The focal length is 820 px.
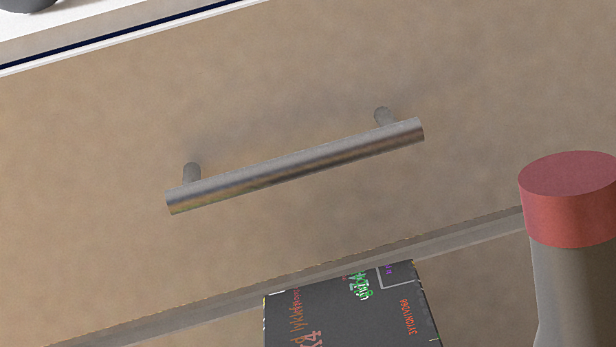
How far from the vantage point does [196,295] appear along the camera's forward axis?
391 mm

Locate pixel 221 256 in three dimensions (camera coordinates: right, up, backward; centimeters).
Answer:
(-4.1, -3.9, -38.5)

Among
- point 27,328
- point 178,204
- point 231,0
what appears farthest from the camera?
point 231,0

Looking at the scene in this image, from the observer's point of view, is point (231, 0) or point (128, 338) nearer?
point (128, 338)

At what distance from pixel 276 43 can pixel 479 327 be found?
0.181m

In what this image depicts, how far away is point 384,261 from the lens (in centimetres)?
40.6

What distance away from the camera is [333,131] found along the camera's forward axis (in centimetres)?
37.0

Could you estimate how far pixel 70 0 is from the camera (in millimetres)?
414

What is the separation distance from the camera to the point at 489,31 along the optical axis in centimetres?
36.2

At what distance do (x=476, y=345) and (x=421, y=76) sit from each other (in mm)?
148

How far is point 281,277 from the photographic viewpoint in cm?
40.7

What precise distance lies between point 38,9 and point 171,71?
9.5cm

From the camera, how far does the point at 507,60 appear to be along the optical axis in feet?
1.208

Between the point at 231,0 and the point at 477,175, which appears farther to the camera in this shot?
the point at 231,0

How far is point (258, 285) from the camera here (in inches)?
16.02

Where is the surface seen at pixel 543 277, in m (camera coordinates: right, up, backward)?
(0.072, -0.032, -0.251)

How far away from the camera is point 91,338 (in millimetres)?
405

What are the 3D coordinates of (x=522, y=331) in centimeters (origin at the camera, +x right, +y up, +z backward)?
(11.1, -8.1, -42.3)

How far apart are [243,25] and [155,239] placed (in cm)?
10.7

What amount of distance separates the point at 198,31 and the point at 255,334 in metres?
0.152

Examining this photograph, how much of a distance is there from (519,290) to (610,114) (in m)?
0.098

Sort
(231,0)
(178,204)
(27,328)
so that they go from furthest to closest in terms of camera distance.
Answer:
(231,0) > (27,328) > (178,204)
